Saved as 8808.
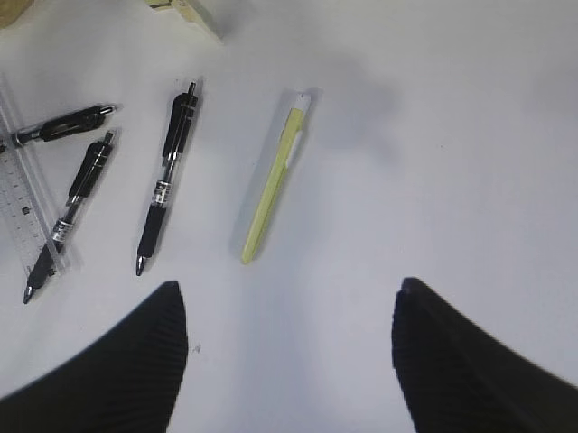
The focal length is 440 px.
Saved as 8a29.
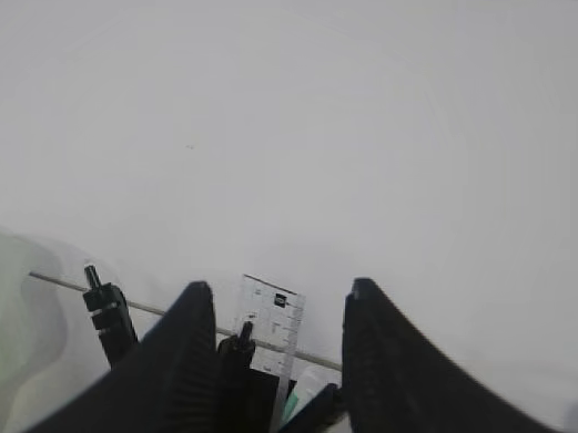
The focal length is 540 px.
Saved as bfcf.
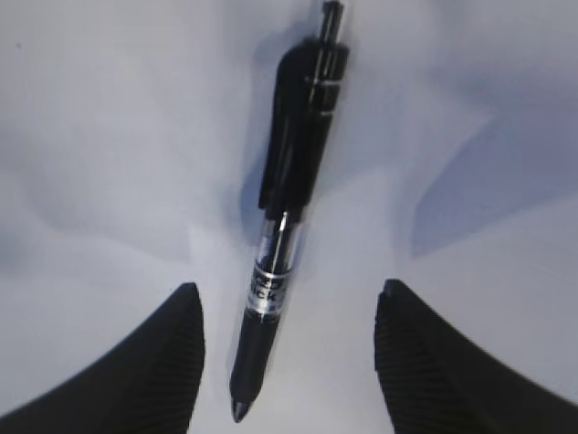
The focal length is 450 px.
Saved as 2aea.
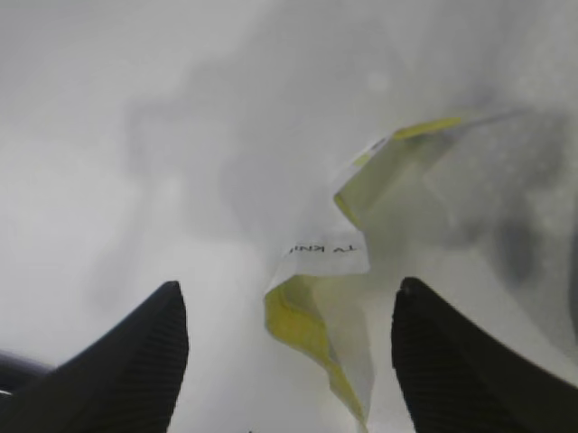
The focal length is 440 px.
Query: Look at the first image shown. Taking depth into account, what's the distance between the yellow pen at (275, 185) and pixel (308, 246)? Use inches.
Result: 2.0 inches
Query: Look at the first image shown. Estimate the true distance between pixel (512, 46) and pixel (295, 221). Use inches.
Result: 7.4 inches
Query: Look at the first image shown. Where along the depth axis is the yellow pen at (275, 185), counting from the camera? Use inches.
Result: 12.3 inches
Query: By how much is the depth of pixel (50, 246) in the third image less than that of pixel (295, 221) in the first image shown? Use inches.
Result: 6.8 inches
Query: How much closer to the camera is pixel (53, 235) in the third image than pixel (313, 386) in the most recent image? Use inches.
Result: 0.9 inches
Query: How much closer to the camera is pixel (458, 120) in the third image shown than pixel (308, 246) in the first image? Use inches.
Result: 8.0 inches
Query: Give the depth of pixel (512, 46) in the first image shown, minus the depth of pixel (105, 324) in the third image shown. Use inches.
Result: 5.3 inches
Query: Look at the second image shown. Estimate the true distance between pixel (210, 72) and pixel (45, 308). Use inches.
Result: 12.3 inches
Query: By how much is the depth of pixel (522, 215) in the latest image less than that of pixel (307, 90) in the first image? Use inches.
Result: 6.2 inches
